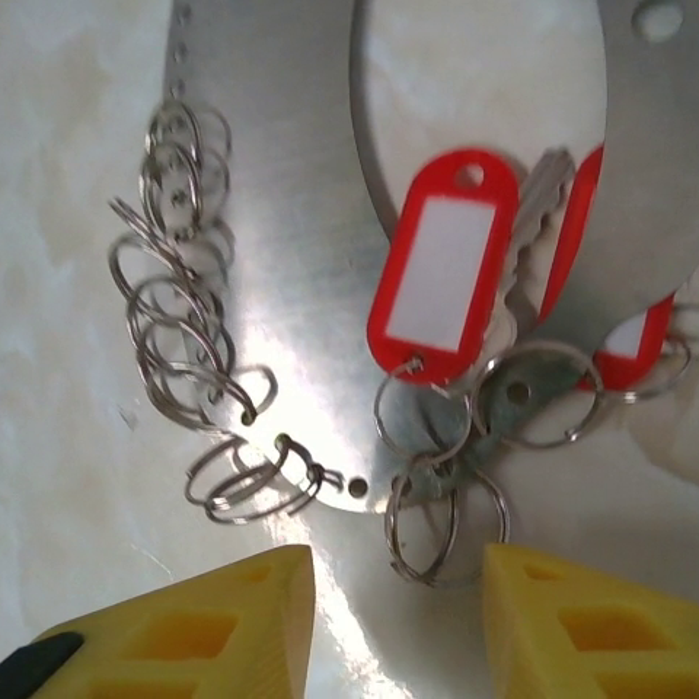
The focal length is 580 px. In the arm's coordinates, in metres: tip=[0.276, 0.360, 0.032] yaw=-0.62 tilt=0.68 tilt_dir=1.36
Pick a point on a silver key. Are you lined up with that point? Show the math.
Silver key: at (540, 197)
Going straight down, the gripper lands at: (429, 551)
Offset right in the picture ≈ 0.024 m
Offset up in the picture ≈ 0.068 m
Picture right, in the arm's axes = (cos(yaw), sin(yaw)) = (cos(-0.62), sin(-0.62)) = (0.814, -0.581)
Picture up, in the arm's axes = (-sin(yaw), cos(yaw)) = (0.581, 0.814)
Move = offset right · picture right + offset up · picture up = 0.024 · (0.814, -0.581) + 0.068 · (0.581, 0.814) = (0.059, 0.041) m
Goal = tip + move = (0.276, 0.360) + (0.059, 0.041) = (0.335, 0.401) m
Length of the move = √(0.059² + 0.041²) = 0.072 m
Lined up (within 0.02 m)? 0.072 ≥ 0.02, so no
